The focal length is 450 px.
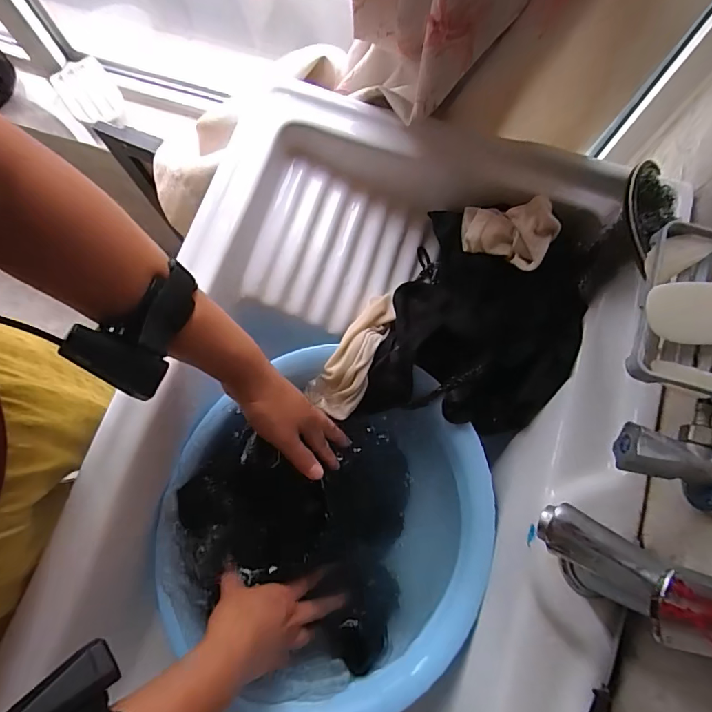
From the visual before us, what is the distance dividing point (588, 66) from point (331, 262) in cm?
32.9

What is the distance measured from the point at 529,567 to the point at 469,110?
0.475 metres

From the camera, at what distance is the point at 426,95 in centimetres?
42.4

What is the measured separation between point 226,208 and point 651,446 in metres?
0.479

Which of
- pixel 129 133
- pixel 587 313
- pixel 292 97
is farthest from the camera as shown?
pixel 129 133

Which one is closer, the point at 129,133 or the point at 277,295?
the point at 277,295

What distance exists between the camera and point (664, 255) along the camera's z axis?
1.133 ft

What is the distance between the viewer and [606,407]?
0.432 m

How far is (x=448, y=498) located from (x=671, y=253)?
13.37 inches

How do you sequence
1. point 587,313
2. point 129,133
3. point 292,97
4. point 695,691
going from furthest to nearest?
point 129,133 → point 292,97 → point 587,313 → point 695,691

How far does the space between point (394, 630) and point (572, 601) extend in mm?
207

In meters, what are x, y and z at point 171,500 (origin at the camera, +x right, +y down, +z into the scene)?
(-0.195, 0.152, 0.471)

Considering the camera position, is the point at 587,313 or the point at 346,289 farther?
the point at 346,289

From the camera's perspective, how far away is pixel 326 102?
1.685ft

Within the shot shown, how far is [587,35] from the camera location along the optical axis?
0.410m

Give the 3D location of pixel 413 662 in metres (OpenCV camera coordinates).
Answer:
(0.060, 0.318, 0.462)

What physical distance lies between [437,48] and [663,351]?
0.988 ft

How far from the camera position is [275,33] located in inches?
34.93

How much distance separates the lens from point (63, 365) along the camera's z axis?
1.666 ft

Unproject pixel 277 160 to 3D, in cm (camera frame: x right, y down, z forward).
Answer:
(-9.4, -23.5, 53.8)

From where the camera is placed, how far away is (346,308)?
0.554 metres

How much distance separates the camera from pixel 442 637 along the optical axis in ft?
1.530

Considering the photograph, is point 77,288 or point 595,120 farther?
point 595,120
